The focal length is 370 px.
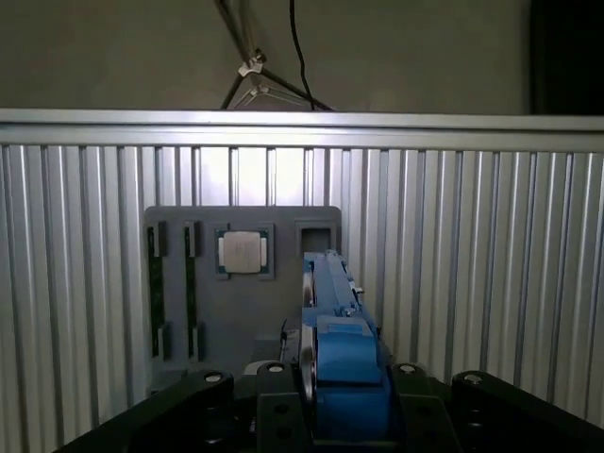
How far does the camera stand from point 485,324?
16.24 inches

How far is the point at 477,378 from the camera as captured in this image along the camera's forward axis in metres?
0.10

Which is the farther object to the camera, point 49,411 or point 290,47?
point 290,47

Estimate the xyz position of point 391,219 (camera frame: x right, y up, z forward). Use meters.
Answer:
(0.094, 0.010, 0.397)

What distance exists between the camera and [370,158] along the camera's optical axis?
15.39 inches

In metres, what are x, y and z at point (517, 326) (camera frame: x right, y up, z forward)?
(0.241, -0.110, 0.413)

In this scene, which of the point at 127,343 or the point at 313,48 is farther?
the point at 313,48

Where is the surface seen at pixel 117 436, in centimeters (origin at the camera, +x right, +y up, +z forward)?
(-3.8, -4.2, 7.5)

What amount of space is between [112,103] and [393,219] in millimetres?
1094

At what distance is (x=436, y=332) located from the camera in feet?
1.34

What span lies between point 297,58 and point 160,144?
0.89 meters

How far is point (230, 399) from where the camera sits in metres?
0.10

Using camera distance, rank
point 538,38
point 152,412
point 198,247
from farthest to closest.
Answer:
point 538,38
point 198,247
point 152,412

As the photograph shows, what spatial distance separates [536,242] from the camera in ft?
1.31

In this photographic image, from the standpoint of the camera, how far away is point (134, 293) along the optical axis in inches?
15.83

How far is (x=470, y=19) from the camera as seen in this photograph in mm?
1156

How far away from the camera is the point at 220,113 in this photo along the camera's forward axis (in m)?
0.38

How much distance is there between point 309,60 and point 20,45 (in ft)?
2.99

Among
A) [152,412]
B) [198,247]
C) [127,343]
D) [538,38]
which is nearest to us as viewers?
[152,412]

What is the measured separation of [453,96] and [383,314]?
1.00 metres

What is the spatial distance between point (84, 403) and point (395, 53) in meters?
1.19

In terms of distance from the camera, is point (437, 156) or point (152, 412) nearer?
point (152, 412)

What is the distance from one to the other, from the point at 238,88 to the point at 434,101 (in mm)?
643
